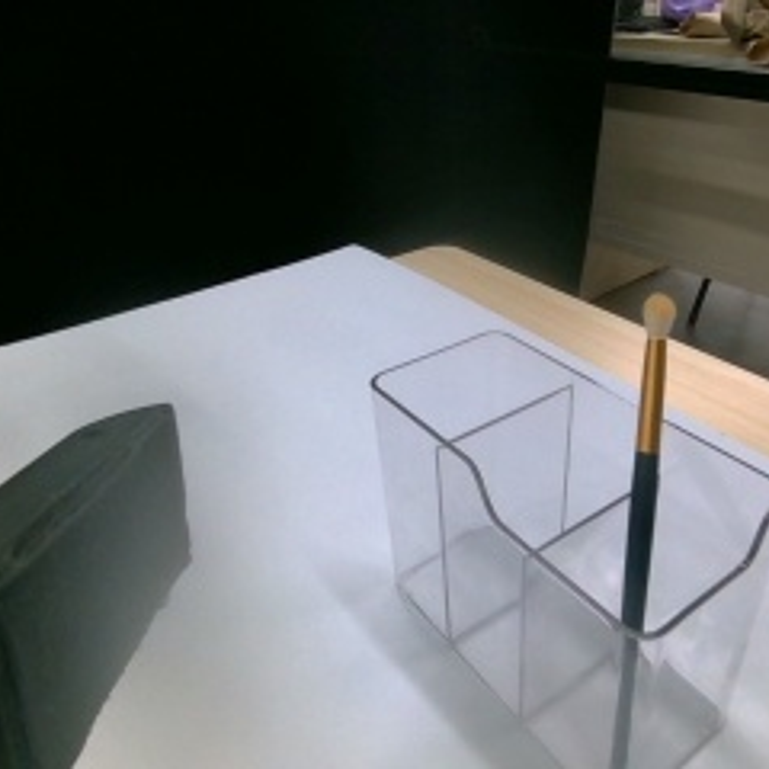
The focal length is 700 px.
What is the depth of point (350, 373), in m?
0.446
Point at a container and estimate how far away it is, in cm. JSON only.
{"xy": [504, 434], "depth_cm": 23.2}
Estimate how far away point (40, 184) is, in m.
0.945
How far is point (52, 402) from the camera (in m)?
0.431
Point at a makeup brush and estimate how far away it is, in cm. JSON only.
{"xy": [661, 312], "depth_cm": 21.0}
